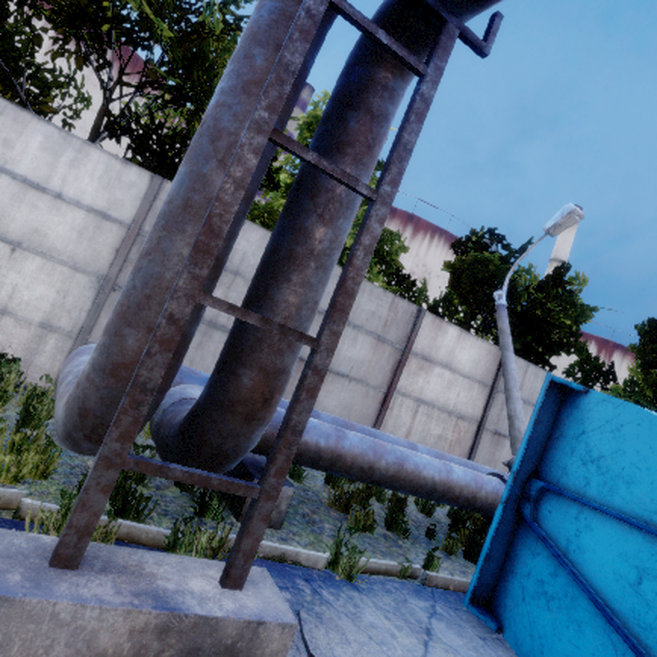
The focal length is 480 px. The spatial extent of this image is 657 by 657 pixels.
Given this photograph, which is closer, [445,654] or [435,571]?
[445,654]

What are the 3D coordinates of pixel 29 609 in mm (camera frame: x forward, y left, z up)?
(2454, 1401, -1291)

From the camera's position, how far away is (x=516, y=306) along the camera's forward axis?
17.0 meters

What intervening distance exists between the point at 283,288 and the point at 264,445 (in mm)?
2799

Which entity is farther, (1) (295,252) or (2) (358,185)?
(1) (295,252)

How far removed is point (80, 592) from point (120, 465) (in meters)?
0.60

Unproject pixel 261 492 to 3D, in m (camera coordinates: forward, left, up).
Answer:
(3.21, 0.43, -1.01)

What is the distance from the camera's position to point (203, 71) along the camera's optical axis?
875 cm

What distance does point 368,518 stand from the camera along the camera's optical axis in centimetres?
725

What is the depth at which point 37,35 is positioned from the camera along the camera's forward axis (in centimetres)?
845

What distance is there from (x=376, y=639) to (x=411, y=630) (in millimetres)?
594

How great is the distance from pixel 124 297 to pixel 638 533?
4.75m

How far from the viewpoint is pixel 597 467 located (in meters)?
5.15

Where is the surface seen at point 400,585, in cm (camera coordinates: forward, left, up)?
(603, -83, -291)

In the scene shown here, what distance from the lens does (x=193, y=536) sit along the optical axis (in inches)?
182

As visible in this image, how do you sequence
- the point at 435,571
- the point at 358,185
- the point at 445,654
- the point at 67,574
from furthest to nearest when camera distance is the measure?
the point at 435,571 → the point at 445,654 → the point at 358,185 → the point at 67,574

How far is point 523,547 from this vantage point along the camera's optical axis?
576 cm

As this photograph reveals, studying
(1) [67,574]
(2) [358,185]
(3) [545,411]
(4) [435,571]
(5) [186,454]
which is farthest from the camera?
(4) [435,571]

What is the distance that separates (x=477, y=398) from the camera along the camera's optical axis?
11593 millimetres

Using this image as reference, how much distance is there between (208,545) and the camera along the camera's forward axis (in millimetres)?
4594

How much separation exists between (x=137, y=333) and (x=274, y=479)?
4.24 ft

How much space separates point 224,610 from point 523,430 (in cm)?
891
